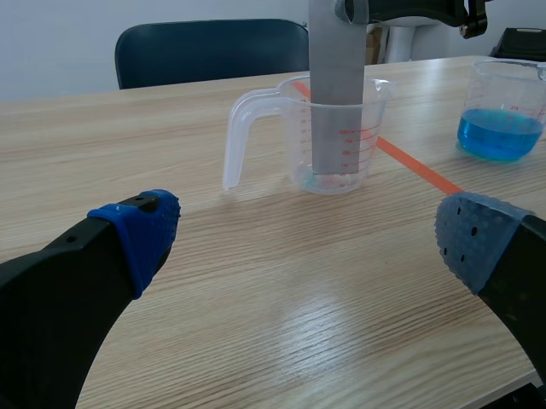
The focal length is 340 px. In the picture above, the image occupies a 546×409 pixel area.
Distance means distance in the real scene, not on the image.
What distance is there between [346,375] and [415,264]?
0.100 meters

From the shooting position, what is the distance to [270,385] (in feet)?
0.533

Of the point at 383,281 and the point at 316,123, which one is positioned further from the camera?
the point at 316,123

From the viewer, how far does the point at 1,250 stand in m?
0.237

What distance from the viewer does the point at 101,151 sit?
37.1cm

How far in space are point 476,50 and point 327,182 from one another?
2.485 meters

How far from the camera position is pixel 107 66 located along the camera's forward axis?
3.757 feet

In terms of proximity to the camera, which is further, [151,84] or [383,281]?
[151,84]

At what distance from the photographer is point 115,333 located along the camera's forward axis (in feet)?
0.602

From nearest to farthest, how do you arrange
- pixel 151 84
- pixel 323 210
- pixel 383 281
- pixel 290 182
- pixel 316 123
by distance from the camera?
pixel 383 281 < pixel 316 123 < pixel 323 210 < pixel 290 182 < pixel 151 84

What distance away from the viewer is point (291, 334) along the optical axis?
0.186 m

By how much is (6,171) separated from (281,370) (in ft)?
1.110

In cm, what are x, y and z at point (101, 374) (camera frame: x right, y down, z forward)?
(-8.7, 8.2, 16.5)

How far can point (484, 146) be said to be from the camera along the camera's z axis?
35.5 centimetres

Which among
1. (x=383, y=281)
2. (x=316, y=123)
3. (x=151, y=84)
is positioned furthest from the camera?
(x=151, y=84)

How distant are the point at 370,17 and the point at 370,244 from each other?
0.150 metres

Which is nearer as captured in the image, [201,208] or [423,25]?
[201,208]

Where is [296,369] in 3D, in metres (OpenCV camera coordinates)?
(0.010, 0.081, 0.170)

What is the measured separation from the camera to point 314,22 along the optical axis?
8.29 inches

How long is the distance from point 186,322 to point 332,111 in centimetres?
16.9

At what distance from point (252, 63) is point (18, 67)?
78.6cm

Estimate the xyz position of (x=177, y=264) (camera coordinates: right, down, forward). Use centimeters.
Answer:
(-6.7, 3.7, 22.9)

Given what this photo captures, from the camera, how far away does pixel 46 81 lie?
1.061 m
